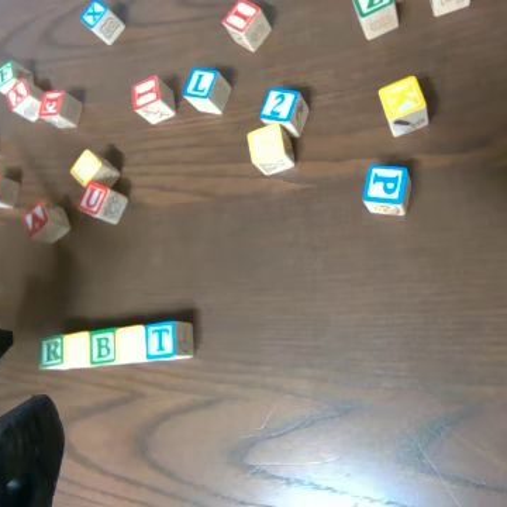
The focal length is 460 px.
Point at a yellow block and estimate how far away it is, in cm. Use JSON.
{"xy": [400, 96], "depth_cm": 35.3}
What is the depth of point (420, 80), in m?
0.384
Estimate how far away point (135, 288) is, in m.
0.440
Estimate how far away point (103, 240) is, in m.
0.467
